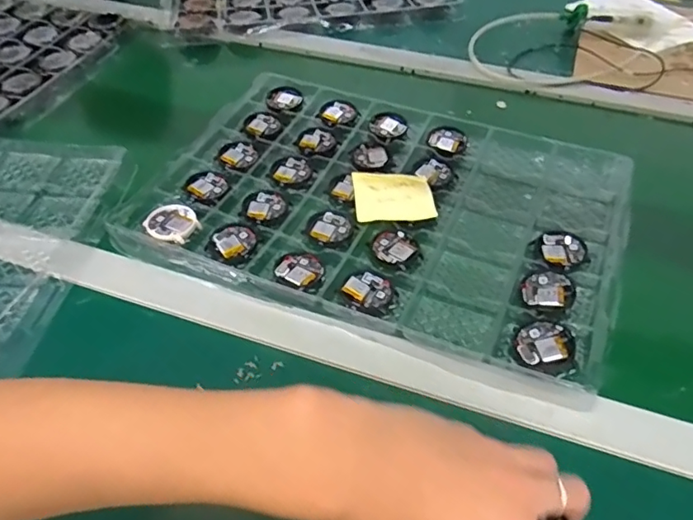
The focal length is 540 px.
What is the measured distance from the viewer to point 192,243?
1.647 ft

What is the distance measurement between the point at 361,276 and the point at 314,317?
5.6cm

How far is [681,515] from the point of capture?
472mm

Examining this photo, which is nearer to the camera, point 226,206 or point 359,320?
point 359,320

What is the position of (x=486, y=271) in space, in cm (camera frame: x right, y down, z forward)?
(12.6, 1.1, 48.8)

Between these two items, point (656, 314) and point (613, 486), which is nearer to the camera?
point (613, 486)

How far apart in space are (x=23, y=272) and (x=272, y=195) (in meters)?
0.24

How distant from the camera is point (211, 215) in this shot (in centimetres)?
52.1

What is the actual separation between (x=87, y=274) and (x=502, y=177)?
1.383 feet

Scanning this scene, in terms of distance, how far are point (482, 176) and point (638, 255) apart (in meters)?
0.25

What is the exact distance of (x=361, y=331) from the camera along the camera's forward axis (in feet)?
1.43

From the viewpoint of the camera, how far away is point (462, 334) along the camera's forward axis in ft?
1.42

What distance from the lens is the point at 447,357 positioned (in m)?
0.42

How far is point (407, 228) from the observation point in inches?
20.15

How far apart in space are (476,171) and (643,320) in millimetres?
296

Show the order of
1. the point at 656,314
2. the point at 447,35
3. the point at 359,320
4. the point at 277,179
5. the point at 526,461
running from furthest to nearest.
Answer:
the point at 447,35 > the point at 656,314 > the point at 277,179 > the point at 359,320 > the point at 526,461

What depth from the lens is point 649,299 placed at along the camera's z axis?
2.157 ft

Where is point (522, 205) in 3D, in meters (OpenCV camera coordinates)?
(0.177, -0.055, 0.542)

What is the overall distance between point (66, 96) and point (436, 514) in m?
0.71

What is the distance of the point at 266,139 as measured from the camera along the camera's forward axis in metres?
0.61

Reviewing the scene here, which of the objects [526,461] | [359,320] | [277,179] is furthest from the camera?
[277,179]

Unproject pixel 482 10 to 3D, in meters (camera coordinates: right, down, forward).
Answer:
(0.208, -0.383, 0.827)

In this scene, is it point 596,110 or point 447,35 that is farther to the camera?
point 447,35
